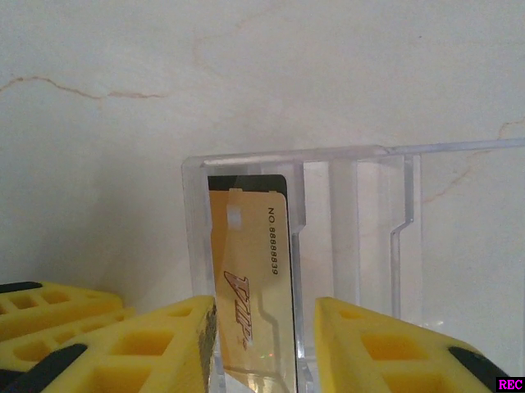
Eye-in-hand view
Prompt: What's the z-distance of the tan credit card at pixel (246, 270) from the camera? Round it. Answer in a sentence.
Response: Relative to the camera, the tan credit card at pixel (246, 270) sits at a depth of 12 cm.

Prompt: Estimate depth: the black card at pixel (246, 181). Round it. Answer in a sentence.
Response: The photo places the black card at pixel (246, 181) at a depth of 12 cm.

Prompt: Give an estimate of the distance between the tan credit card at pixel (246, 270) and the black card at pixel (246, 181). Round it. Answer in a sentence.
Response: Taking depth into account, the tan credit card at pixel (246, 270) and the black card at pixel (246, 181) are 3 cm apart.

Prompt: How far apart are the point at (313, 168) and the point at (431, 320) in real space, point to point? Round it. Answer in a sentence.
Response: The estimated distance from the point at (431, 320) to the point at (313, 168) is 10 cm.

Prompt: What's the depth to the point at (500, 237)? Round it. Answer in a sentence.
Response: The range from the camera to the point at (500, 237) is 16 cm.

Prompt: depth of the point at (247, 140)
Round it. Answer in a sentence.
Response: From the viewpoint of this photo, the point at (247, 140) is 15 cm away.

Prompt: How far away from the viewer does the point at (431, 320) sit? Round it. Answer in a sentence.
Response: The camera is separated from the point at (431, 320) by 16 cm.

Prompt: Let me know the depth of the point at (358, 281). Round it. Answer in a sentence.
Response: The camera is separated from the point at (358, 281) by 16 cm.

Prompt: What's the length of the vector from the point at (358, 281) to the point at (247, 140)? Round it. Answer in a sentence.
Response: The distance from the point at (358, 281) to the point at (247, 140) is 9 cm.

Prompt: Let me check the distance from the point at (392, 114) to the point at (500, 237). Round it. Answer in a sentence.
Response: Going straight from the point at (392, 114) to the point at (500, 237) covers 8 cm.

